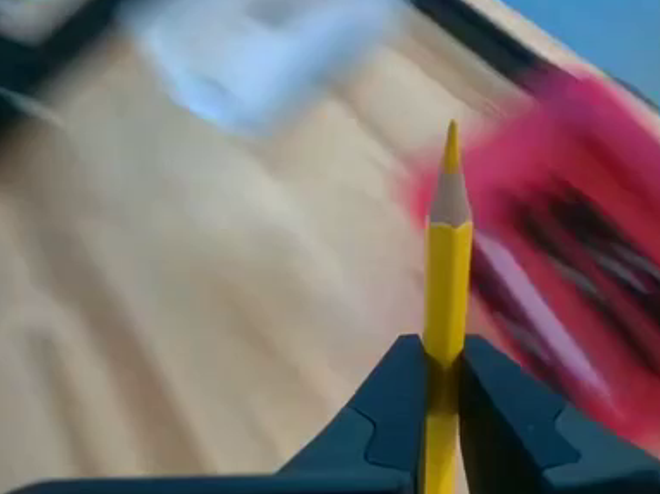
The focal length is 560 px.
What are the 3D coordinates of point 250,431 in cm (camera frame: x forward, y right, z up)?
(36.5, -5.0, -11.9)

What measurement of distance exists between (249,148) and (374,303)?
176mm

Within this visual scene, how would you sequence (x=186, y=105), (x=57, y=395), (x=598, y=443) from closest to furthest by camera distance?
(x=598, y=443), (x=57, y=395), (x=186, y=105)

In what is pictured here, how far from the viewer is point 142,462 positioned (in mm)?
387

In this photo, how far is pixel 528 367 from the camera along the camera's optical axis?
1.020 feet

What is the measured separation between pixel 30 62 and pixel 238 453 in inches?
17.65

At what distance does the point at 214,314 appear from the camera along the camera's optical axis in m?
0.411

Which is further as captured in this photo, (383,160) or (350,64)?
(350,64)

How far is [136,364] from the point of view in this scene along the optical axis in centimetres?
42.1

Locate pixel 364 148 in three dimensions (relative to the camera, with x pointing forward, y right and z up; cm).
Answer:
(41.6, 2.7, 7.2)

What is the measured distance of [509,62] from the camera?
388 millimetres

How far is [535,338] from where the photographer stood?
315 millimetres

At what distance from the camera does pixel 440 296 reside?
8.8 cm

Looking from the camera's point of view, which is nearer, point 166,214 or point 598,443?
point 598,443

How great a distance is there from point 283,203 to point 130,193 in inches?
5.87

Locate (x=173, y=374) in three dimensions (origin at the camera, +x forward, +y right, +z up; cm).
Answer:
(40.5, -10.9, -9.0)

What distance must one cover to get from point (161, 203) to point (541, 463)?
449 millimetres

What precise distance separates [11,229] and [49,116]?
12.0cm

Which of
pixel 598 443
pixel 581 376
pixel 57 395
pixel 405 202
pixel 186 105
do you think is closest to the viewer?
pixel 598 443

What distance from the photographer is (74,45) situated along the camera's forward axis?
58.0 cm

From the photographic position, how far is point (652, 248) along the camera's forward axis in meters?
0.301

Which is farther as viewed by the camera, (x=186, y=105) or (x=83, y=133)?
(x=83, y=133)

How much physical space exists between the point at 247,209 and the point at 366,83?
0.134 meters
